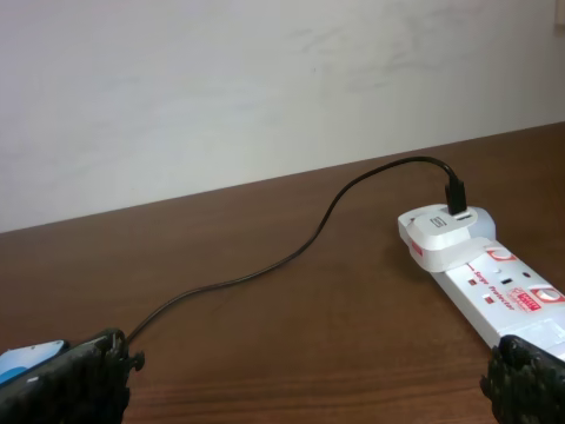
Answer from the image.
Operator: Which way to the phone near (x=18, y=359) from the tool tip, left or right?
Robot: left
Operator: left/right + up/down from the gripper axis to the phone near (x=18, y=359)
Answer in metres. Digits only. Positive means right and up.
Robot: -0.289, -0.213
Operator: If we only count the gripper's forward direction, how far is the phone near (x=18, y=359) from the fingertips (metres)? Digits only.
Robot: 0.201
